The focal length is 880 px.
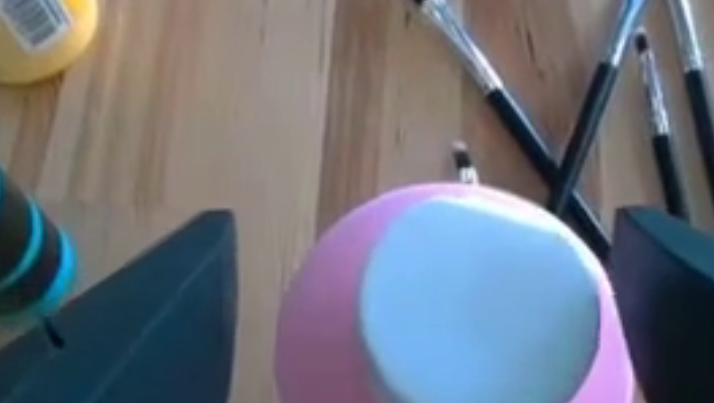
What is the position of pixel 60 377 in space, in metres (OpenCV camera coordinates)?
(-0.022, 0.013, 0.066)

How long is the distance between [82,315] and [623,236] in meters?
0.062

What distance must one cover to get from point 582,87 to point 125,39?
0.505 feet

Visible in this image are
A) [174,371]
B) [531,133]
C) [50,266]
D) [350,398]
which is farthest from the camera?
[531,133]

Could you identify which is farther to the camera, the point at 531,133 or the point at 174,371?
the point at 531,133

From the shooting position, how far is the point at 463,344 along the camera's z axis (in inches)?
3.78

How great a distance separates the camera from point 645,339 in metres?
0.099

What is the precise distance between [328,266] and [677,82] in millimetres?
202

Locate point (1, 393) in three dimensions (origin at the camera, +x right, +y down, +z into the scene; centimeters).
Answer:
(-2.5, 1.3, 6.4)

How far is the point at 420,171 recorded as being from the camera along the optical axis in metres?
0.277

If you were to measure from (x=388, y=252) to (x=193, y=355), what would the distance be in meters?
0.026

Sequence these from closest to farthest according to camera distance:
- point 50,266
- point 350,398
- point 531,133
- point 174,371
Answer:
point 174,371 < point 350,398 < point 50,266 < point 531,133

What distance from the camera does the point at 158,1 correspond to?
29.9 cm

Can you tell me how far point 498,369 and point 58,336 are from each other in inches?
1.80

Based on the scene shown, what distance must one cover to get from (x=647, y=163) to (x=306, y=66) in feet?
0.374

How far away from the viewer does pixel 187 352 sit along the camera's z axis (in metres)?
0.082

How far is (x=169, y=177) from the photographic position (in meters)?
0.277

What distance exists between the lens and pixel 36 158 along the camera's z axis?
0.916 feet

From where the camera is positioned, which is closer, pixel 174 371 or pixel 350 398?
pixel 174 371

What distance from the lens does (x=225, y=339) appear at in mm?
98

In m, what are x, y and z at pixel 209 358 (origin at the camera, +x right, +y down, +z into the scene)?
(-0.015, 0.015, 0.090)

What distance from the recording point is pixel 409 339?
9.6 cm
